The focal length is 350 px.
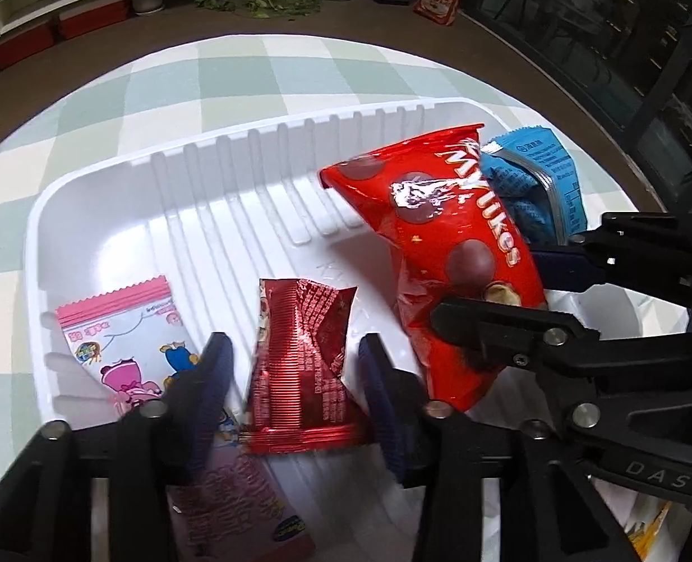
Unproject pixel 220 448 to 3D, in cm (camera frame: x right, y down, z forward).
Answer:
(-4.2, 6.0, 10.6)

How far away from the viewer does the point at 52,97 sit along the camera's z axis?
736mm

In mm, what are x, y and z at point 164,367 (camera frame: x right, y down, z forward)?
(-66, 33, 113)

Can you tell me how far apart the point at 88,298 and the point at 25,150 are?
0.15 m

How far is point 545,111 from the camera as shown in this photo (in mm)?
1298

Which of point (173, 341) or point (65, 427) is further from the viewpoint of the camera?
point (173, 341)

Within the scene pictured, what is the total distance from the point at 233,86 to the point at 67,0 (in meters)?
1.56

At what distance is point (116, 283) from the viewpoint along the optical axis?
125 millimetres

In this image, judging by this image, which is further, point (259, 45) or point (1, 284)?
point (259, 45)

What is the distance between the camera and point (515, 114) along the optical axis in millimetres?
268

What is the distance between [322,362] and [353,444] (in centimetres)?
3.3

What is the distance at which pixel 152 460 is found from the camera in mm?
57

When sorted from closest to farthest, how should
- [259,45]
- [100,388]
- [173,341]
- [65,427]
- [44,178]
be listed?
[65,427] < [100,388] < [173,341] < [44,178] < [259,45]

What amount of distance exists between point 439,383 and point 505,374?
4.8 centimetres

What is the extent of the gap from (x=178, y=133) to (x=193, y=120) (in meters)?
0.01

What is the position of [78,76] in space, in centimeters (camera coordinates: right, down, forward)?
(-93.5, -73.2, 79.9)

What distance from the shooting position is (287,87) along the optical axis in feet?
0.71

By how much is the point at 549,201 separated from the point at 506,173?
25 millimetres

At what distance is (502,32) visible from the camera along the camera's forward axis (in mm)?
1631

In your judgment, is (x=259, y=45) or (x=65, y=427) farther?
(x=259, y=45)

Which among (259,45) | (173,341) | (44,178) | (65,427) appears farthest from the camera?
(259,45)

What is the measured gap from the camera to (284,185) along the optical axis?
0.548 feet

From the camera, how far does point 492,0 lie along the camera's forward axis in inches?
62.47
